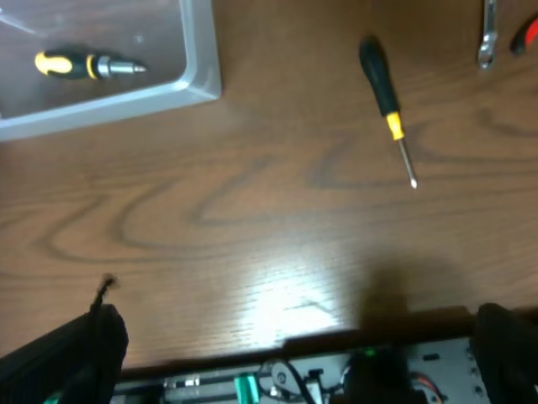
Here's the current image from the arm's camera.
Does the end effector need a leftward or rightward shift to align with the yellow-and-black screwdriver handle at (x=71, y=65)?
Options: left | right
left
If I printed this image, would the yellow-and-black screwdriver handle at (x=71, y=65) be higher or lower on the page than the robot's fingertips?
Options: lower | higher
higher
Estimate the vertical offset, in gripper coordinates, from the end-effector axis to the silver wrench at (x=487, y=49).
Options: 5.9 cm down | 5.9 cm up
5.9 cm up
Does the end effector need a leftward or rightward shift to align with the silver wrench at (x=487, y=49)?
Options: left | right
right
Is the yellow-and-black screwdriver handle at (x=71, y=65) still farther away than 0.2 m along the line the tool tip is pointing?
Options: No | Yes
Yes
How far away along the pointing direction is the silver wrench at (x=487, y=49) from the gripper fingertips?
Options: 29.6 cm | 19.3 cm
29.6 cm
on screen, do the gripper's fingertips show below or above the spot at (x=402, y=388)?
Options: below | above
above
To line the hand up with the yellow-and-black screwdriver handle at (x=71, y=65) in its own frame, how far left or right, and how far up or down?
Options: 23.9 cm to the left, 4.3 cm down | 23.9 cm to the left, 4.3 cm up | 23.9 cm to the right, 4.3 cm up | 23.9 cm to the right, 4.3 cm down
23.9 cm to the left, 4.3 cm up
